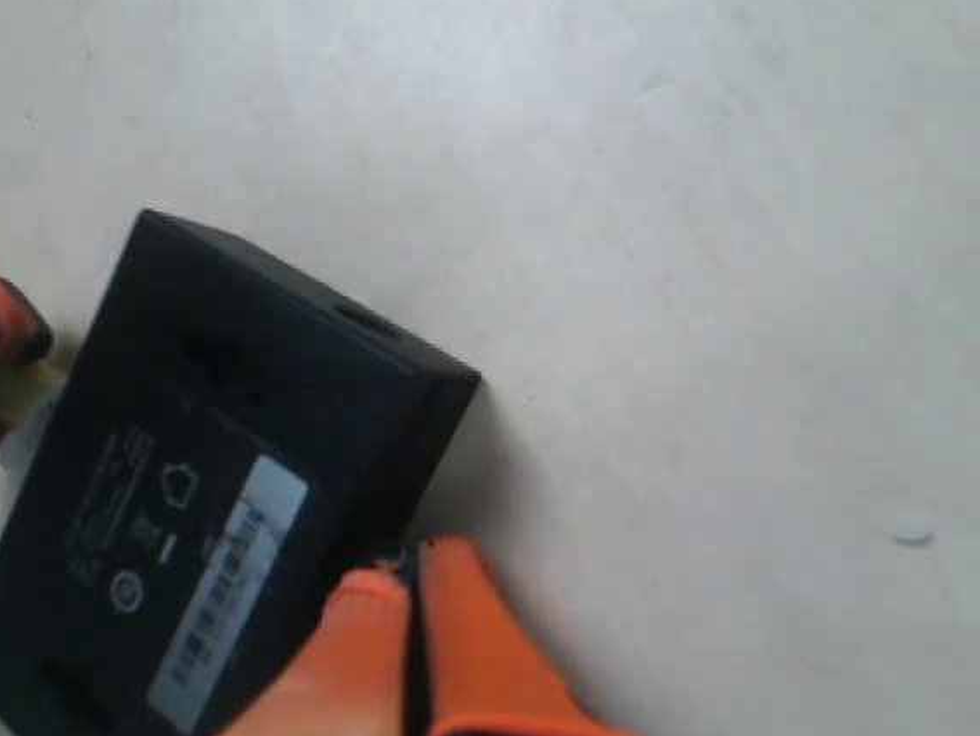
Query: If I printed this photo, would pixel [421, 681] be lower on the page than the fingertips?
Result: Yes.
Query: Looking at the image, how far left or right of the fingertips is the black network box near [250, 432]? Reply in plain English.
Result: For the fingers to line up with the black network box near [250, 432], the hand should shift 2.2 cm left.
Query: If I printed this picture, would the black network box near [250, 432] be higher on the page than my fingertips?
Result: Yes.
